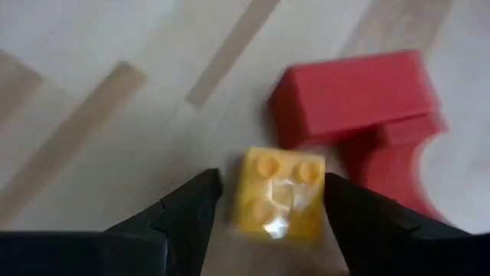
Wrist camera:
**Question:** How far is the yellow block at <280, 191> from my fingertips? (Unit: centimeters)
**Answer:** 1.6 centimeters, roughly.

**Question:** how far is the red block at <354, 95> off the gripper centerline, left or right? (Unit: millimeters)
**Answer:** Estimate: 31 millimeters right.

